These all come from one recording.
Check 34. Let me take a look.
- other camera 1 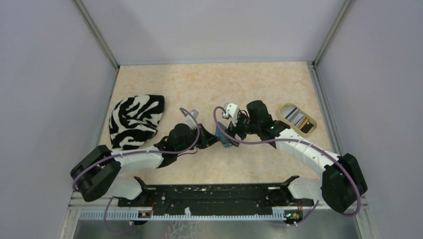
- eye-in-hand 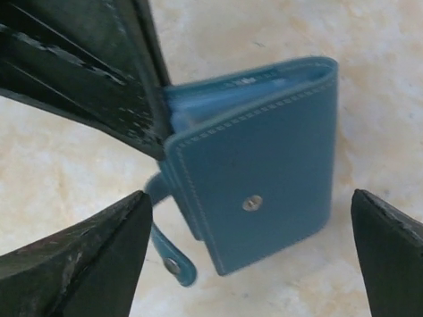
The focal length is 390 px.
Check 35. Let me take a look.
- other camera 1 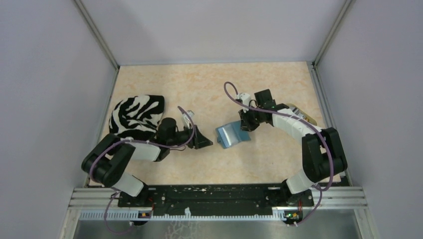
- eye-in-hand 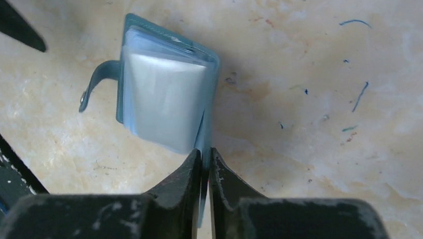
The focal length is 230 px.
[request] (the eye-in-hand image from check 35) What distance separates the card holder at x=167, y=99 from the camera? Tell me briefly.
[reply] Somewhere near 0.161 meters.
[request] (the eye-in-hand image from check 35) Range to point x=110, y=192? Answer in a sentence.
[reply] It's about 0.254 meters away.
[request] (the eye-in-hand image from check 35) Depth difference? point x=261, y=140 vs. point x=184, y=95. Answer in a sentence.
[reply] My estimate is 0.040 meters.
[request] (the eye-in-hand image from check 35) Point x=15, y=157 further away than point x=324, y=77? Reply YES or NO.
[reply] YES
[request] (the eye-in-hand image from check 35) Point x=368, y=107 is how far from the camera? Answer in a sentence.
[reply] I'd say 0.170 meters.
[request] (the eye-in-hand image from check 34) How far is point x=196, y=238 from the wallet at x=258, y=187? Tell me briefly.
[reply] Approximately 0.039 meters.
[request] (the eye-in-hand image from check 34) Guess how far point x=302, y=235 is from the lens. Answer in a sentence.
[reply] I'd estimate 0.197 meters.
